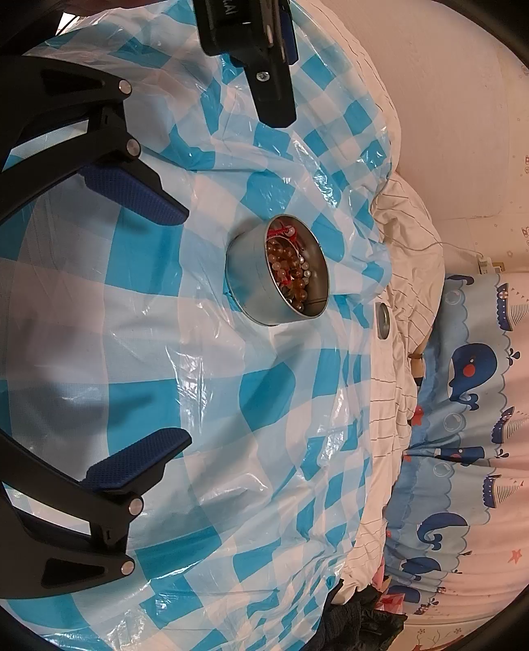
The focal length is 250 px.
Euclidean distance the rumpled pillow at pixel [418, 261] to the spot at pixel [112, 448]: 971 mm.
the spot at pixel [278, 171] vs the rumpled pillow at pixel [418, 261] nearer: The spot at pixel [278, 171].
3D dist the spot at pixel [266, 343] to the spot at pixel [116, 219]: 166 mm.
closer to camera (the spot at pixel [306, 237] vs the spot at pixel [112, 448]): The spot at pixel [112, 448].
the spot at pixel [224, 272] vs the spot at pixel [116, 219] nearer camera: The spot at pixel [116, 219].
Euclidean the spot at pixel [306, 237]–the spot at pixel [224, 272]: 101 mm.
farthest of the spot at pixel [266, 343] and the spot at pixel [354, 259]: The spot at pixel [354, 259].
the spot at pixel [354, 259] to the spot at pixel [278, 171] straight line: 177 mm.
